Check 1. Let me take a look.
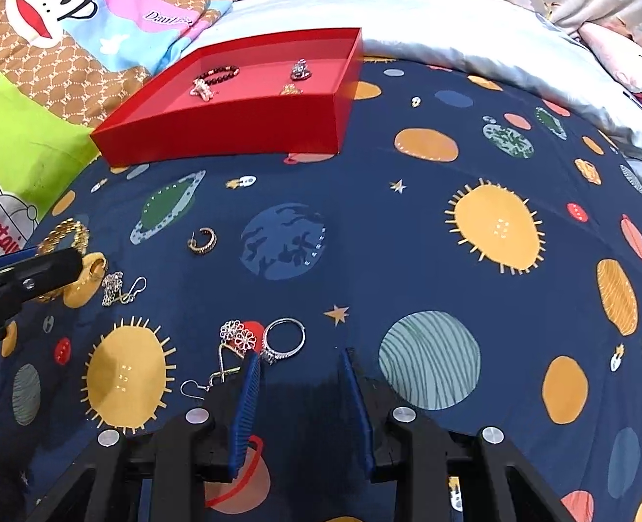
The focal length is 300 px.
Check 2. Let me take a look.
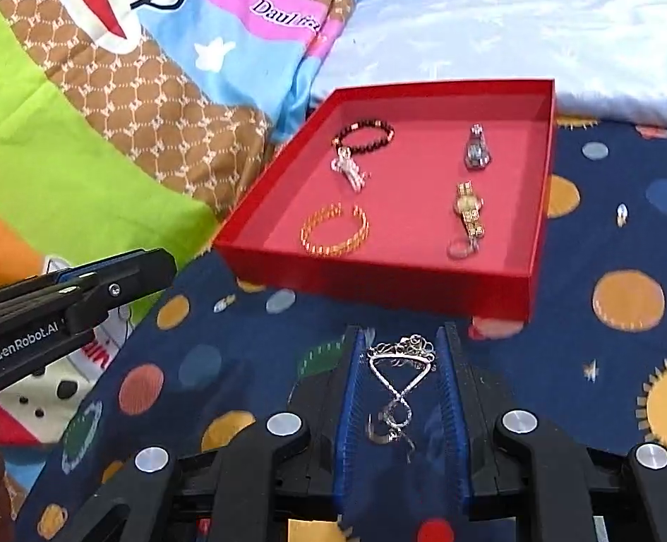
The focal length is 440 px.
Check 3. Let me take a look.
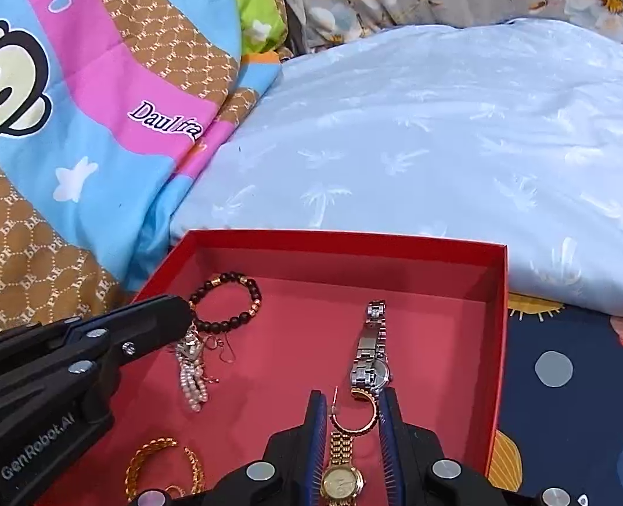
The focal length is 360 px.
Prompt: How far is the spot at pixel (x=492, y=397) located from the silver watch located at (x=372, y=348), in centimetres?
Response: 8.1cm.

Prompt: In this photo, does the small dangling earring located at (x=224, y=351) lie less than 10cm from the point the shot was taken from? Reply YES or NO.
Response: NO.

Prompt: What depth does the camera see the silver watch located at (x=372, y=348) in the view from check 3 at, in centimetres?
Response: 20.2cm.

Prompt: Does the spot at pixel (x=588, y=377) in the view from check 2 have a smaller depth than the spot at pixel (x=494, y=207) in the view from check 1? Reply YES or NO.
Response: NO.

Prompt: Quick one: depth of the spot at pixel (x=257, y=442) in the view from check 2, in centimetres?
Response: 7.7cm.

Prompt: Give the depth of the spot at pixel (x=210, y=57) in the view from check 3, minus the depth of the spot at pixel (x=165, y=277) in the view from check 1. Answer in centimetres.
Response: 32.6cm.

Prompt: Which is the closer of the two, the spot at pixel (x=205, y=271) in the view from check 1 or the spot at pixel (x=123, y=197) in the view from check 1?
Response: The spot at pixel (x=205, y=271) in the view from check 1.

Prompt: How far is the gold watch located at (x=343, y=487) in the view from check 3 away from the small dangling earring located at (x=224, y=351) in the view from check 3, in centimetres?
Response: 13.2cm.

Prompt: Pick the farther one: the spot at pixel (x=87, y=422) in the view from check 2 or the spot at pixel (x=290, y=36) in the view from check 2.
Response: The spot at pixel (x=290, y=36) in the view from check 2.

